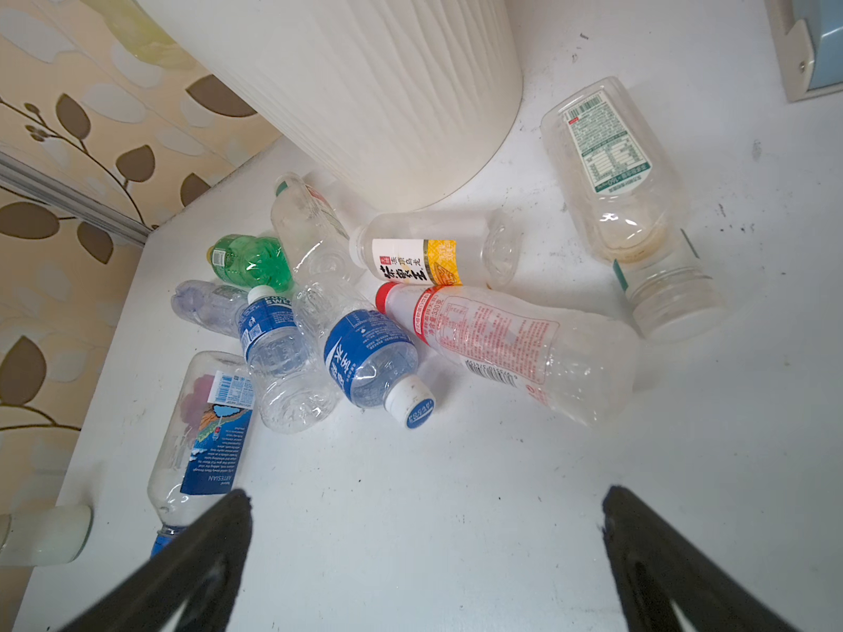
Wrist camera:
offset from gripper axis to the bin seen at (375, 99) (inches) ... 1.4 left / 3.8 up
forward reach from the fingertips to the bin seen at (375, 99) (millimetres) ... 230
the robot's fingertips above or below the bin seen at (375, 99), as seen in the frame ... below
